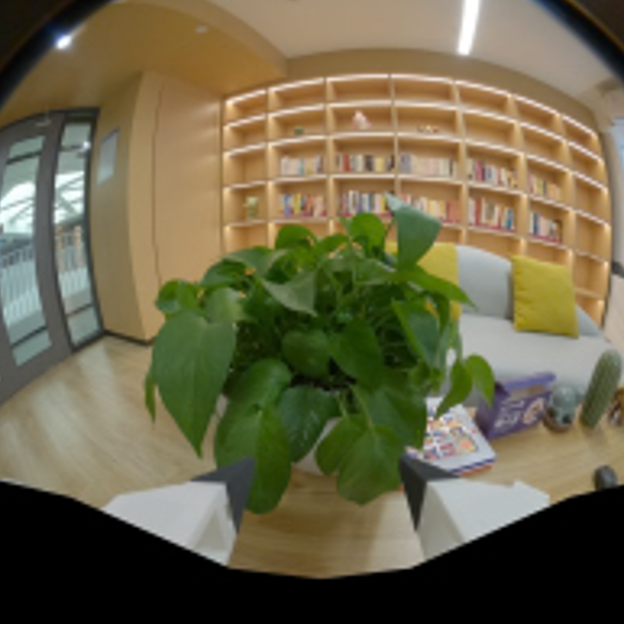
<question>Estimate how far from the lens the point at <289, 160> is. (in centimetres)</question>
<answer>Roughly 249.2 cm.</answer>
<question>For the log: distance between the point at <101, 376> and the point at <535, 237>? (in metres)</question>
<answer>Around 3.604 m.</answer>
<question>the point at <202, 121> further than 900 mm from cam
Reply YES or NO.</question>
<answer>YES.</answer>
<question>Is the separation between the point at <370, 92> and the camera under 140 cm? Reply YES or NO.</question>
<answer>NO.</answer>
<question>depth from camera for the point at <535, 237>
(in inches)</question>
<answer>Around 74.2 in.</answer>
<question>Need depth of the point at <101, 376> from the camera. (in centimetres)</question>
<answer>144.6 cm.</answer>
